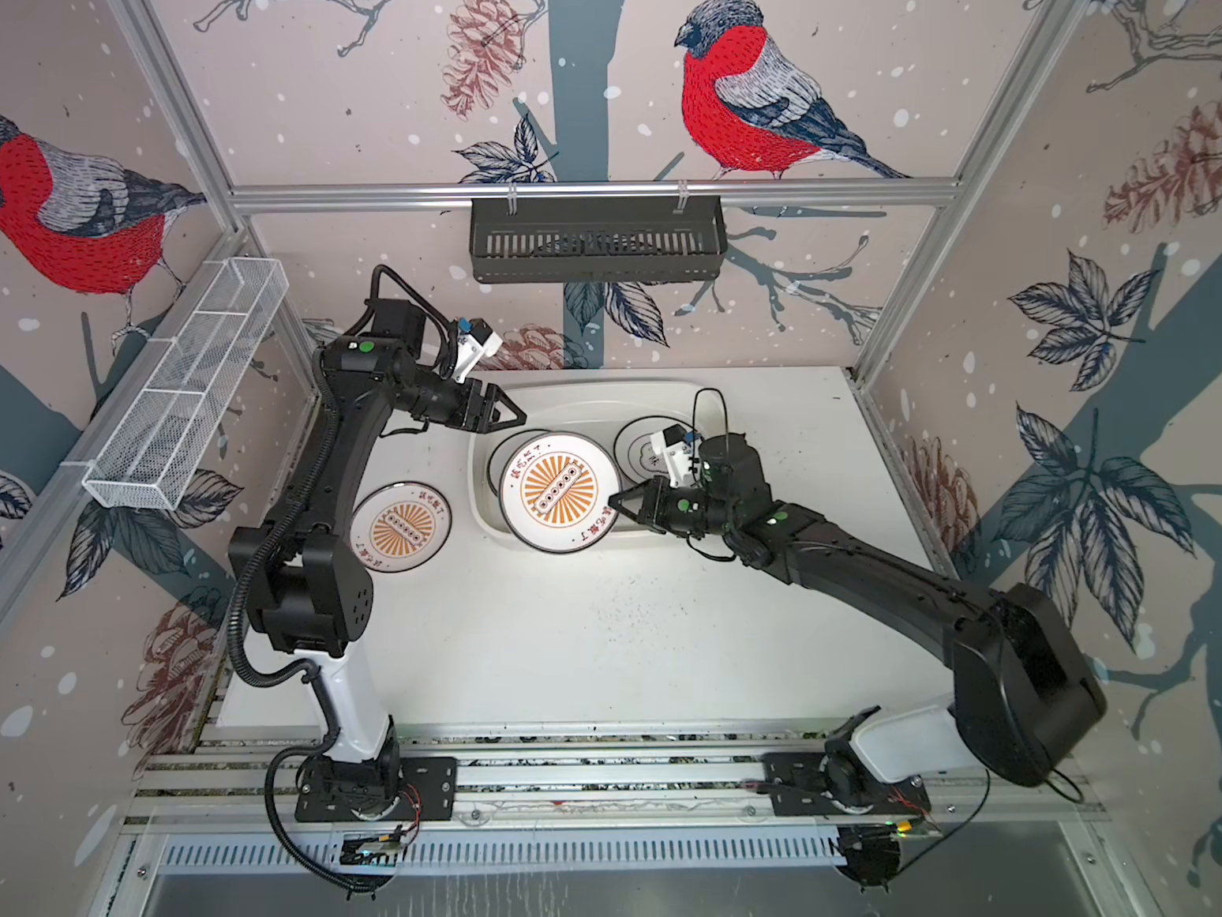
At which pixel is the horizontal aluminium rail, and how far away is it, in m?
(130, 189), 0.771 m
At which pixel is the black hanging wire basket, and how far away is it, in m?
(544, 239), 1.080 m
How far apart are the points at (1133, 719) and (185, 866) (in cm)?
115.9
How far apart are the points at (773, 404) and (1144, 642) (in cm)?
66.1
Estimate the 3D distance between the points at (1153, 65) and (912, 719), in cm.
76.0
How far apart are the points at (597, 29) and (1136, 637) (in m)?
1.02
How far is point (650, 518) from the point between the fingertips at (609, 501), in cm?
11.2
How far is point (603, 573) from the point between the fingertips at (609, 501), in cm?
18.3
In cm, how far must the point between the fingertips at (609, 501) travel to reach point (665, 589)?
21.2
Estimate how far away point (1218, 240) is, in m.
0.56
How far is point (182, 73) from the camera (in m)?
0.81
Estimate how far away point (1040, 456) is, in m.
0.79
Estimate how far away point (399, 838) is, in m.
0.72
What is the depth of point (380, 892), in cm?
68.2
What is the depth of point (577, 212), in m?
0.95
